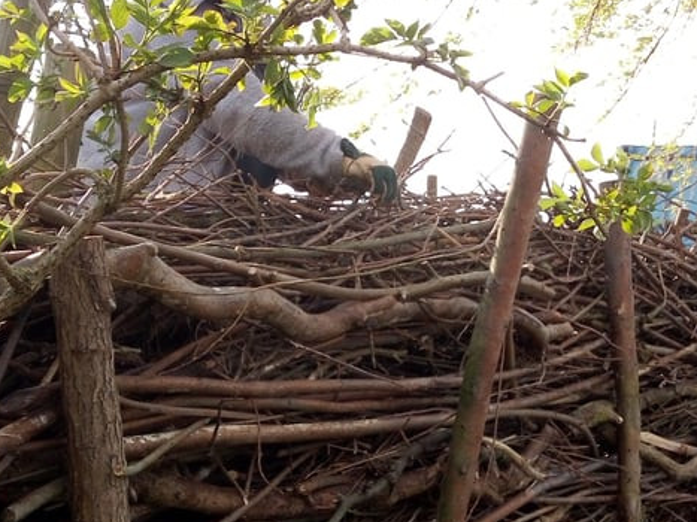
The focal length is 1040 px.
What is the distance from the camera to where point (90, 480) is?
6.35 feet

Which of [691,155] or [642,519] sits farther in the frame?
[691,155]

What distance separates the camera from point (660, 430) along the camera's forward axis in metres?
3.27

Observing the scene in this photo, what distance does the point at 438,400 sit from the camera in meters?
2.66

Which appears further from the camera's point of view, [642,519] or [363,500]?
[642,519]

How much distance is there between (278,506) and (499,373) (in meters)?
0.72

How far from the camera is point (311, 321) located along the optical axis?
2.37 meters

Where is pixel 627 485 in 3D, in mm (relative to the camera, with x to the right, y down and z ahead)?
(796, 641, 2955)

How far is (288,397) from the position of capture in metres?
2.37

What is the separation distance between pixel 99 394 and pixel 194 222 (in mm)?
776

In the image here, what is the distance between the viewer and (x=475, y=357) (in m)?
2.56

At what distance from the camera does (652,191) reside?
2.28m

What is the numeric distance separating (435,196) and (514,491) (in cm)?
93

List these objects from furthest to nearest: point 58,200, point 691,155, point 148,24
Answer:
point 691,155 > point 58,200 > point 148,24

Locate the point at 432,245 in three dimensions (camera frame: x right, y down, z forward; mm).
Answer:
(228, -43, 2840)

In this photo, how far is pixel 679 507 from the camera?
10.6ft

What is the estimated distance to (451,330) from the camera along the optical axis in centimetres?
276

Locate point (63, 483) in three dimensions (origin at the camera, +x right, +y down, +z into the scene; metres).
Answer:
(-0.55, 0.43, 2.05)

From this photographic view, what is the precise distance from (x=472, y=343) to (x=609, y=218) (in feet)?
1.53

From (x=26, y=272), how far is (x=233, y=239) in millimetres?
846

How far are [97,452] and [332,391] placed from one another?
2.20 ft

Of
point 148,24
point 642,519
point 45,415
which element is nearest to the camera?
point 148,24
